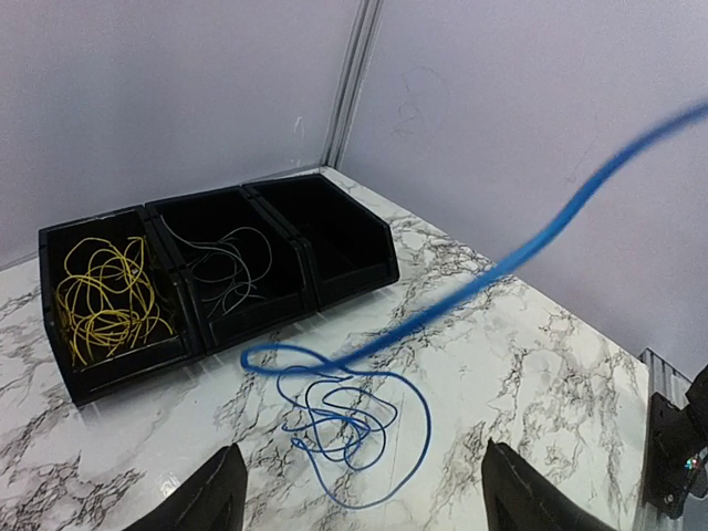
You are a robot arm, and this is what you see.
Q: In the image, does the marble @ (510, 370) appear up or down from the black three-compartment bin @ (219, 281)?
A: down
Q: Is the black three-compartment bin @ (219, 281) supposed to come closer to the camera or go farther from the camera to get to the black tray @ (100, 378)?
A: closer
Q: Without moving the gripper, would the black tray @ (100, 378) need to be moved left to get in line with it? Answer yes or no.
A: no
Q: Should the black three-compartment bin @ (219, 281) be moved right or left so that it lands in the horizontal middle of the photo?
A: right
Q: If the marble @ (510, 370) stays put, does the gripper need to shift left to align with it? Answer yes or no.
A: no
Q: vertically in the picture, does the black tray @ (100, 378) go down or up to reach the black three-compartment bin @ (219, 281)?
A: up
